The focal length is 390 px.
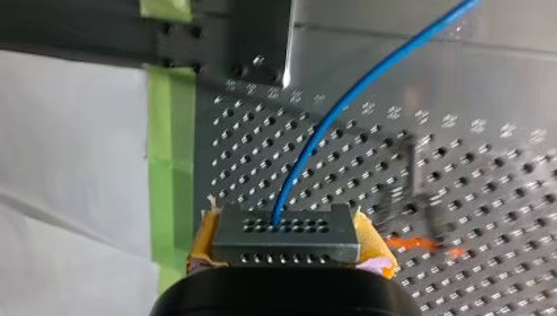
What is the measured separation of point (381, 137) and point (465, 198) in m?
0.08

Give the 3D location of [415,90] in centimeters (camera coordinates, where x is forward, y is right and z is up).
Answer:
(29.8, 10.2, 5.9)

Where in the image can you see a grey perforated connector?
(287, 236)

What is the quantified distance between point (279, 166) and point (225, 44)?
11.4 centimetres

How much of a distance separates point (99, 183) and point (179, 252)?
0.12 m

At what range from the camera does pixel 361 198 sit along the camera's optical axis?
0.34 m

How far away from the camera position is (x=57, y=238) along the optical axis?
48.3 centimetres

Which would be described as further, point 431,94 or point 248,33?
point 248,33

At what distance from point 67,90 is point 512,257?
43.6 cm

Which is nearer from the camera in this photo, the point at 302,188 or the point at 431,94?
the point at 431,94

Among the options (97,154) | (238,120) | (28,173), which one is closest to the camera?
(238,120)

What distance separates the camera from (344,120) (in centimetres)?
32.2

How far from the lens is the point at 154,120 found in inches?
14.99

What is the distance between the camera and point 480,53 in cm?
27.7

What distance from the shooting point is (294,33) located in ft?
1.03

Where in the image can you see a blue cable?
(355, 92)

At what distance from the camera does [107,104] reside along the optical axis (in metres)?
0.39

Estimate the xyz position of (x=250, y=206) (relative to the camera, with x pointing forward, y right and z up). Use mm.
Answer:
(376, -28, -35)

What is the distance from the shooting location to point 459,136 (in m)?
0.30
